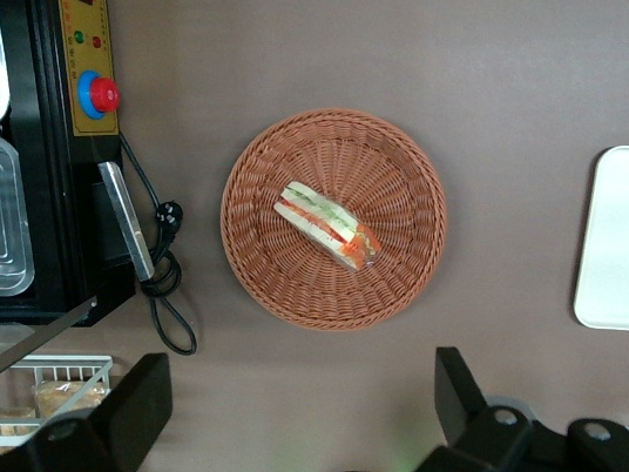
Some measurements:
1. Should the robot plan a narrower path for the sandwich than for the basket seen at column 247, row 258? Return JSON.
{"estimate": "yes"}
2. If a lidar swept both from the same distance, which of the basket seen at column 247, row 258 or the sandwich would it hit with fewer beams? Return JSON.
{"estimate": "the sandwich"}
